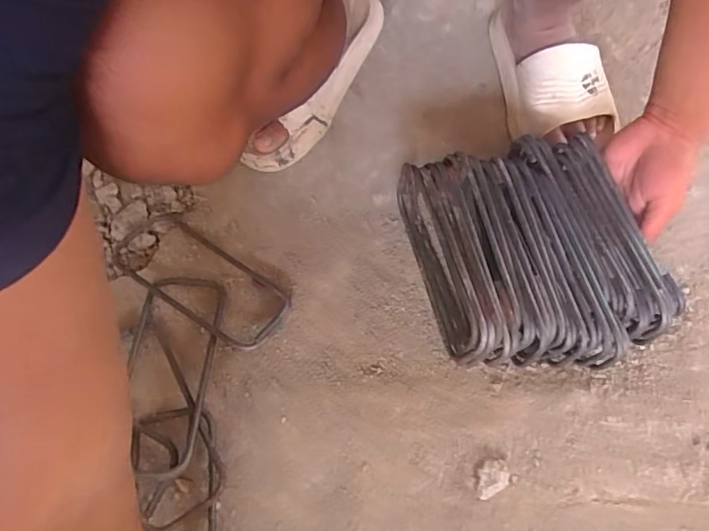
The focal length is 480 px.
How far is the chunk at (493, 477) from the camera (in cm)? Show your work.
Edge pixels: (488, 458), (488, 499)
Physical size: about 3.8 cm
Apparent size = 499 - 458 = 41 px
Distance = focal length * physical size / apparent size = 480 * 3.8 / 41 = 44.5 cm
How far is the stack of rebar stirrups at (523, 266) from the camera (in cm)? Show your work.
Edge pixels: (426, 292), (682, 292)
Physical size: about 25.7 cm
Apparent size = 682 - 426 = 256 px
Distance = focal length * physical size / apparent size = 480 * 25.7 / 256 = 48.2 cm
